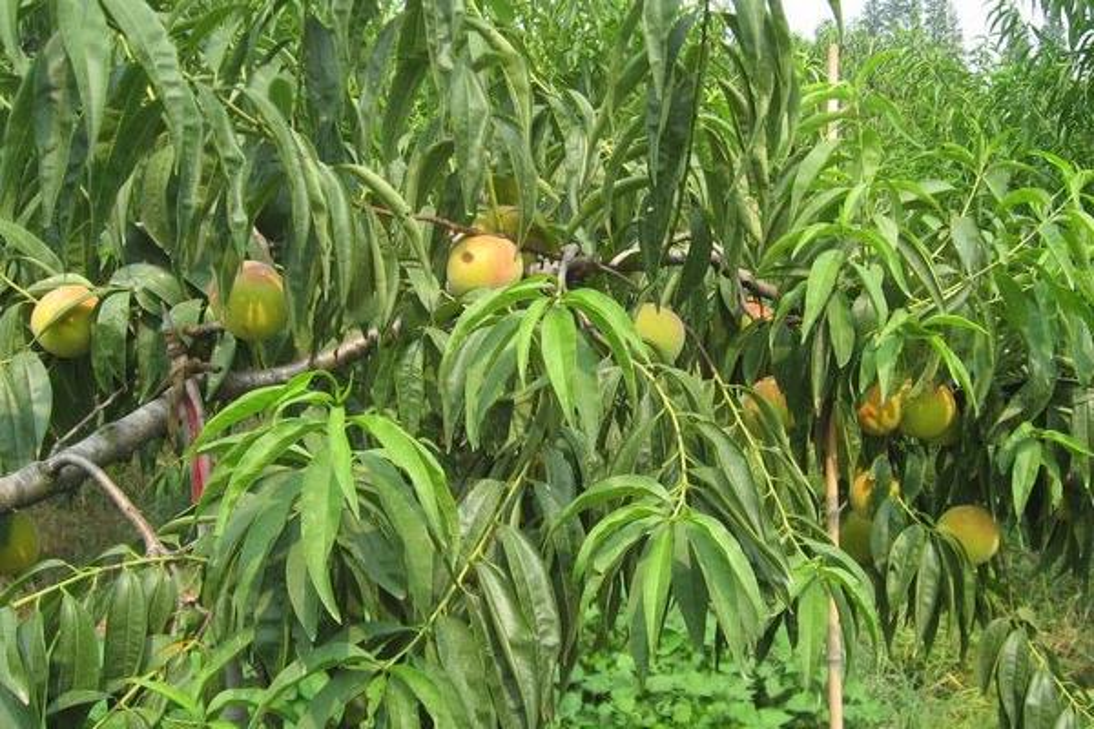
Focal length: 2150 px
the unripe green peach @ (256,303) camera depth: 183.0 centimetres
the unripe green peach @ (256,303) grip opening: 6.9 centimetres
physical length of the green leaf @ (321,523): 11.5 centimetres
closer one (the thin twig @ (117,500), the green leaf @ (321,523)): the green leaf
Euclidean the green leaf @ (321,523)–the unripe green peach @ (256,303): 44.2 centimetres
